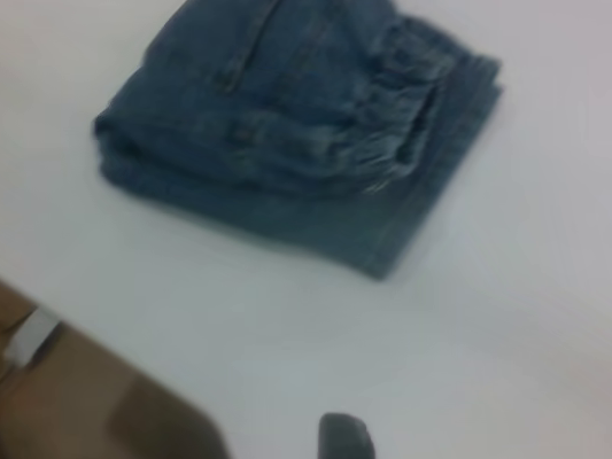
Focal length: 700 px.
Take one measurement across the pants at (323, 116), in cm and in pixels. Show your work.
Physical size ≈ 27.2 cm
Endpoints: (146, 54), (458, 163)
Apparent size = sqrt((458 - 146)^2 + (163 - 54)^2) = 330 px
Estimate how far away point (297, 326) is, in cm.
49.4
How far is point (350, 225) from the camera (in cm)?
51.2
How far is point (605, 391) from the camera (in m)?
0.45
